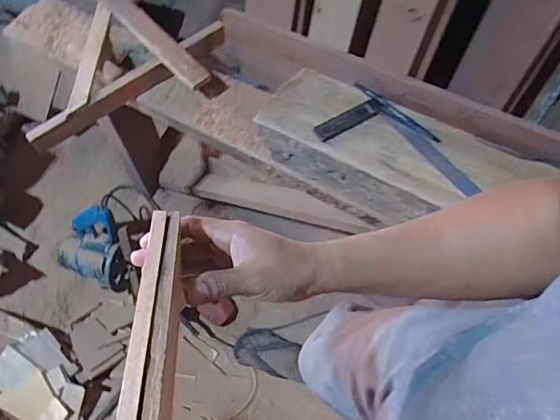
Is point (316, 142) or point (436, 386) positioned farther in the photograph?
point (316, 142)

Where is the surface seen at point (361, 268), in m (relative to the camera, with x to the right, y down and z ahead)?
(0.073, 0.053, 0.423)

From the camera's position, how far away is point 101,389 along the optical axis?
115.5 centimetres

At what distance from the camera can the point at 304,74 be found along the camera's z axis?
748 mm

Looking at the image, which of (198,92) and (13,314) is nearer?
(198,92)

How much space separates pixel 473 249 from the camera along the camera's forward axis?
1.346 feet

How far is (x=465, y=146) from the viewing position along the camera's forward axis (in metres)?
0.666

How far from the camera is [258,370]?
126.1 cm

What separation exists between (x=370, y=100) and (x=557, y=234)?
0.369m

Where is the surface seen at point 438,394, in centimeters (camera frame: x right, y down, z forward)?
(12.5, 14.7, 37.7)

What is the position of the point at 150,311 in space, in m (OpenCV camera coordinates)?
(-0.092, 0.072, 0.316)

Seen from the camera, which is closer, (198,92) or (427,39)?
(198,92)

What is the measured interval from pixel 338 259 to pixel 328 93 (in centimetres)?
38.6

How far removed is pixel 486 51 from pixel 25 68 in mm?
1196

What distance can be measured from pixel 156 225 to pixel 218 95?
18.86 inches

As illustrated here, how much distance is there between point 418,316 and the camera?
1.857ft

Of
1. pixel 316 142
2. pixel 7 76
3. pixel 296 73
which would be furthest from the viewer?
pixel 7 76

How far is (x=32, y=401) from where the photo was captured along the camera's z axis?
3.545 feet

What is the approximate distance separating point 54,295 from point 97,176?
0.393 metres

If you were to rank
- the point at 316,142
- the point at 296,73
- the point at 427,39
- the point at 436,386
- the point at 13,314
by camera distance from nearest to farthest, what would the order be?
the point at 436,386 → the point at 316,142 → the point at 296,73 → the point at 427,39 → the point at 13,314

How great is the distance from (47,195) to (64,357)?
52.8cm

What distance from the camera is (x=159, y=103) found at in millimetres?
814

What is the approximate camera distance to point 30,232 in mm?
1278
